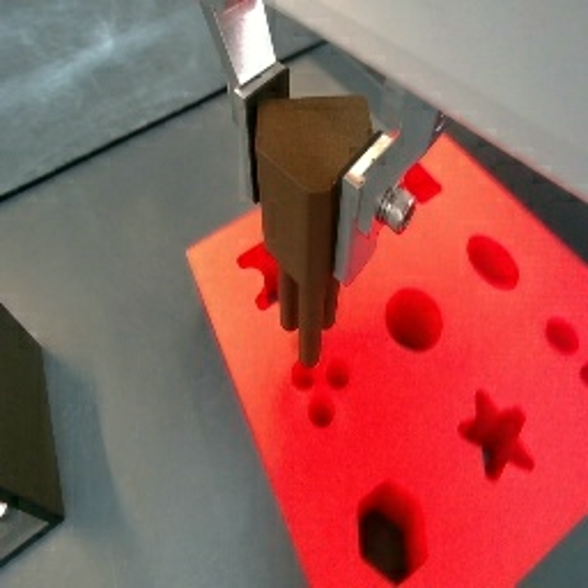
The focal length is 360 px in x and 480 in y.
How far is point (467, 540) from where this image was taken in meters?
0.169

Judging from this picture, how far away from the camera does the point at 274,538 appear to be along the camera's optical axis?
0.727ft

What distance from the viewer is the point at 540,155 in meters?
0.064

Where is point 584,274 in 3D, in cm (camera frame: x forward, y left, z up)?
(23.2, -19.4, 0.9)

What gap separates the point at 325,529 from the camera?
176 millimetres

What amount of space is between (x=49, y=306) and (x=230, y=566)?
0.234 metres

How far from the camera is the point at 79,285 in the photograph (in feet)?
1.064

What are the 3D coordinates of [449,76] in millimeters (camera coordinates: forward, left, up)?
(70, -32, 32)

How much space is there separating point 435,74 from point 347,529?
159 mm

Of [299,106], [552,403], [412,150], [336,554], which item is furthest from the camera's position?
[552,403]

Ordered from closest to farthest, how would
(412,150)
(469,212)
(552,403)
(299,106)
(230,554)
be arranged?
(412,150), (299,106), (552,403), (230,554), (469,212)

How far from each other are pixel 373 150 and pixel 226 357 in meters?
0.144

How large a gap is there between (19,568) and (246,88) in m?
0.260

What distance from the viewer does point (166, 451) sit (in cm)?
25.1

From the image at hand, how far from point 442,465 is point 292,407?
0.269 ft

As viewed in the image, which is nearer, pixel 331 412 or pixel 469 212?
pixel 331 412

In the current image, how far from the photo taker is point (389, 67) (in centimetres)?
7.9

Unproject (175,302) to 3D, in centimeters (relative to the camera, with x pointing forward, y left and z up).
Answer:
(30.9, 9.6, -0.5)

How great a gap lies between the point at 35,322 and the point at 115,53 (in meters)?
0.249

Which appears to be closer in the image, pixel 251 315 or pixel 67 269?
pixel 251 315

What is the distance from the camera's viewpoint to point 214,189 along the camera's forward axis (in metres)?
0.369

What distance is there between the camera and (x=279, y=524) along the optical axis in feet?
0.738
